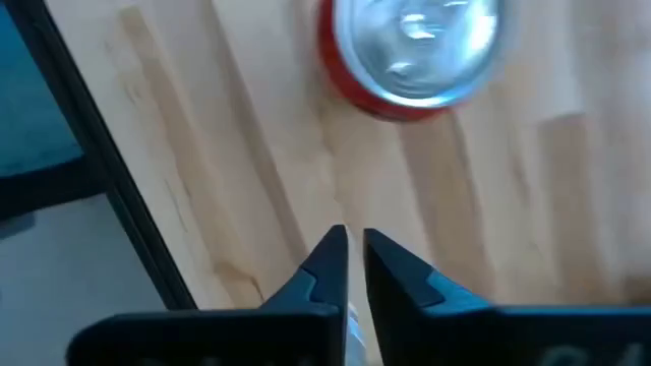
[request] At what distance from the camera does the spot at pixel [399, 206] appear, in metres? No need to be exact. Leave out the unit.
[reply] 0.24
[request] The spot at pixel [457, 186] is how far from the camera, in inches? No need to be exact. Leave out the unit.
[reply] 9
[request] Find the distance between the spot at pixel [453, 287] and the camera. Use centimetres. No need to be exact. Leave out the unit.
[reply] 7
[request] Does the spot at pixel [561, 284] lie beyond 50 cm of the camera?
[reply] no
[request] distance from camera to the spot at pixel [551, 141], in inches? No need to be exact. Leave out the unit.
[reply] 9
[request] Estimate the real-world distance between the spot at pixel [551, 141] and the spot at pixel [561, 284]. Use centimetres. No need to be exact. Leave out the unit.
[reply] 12
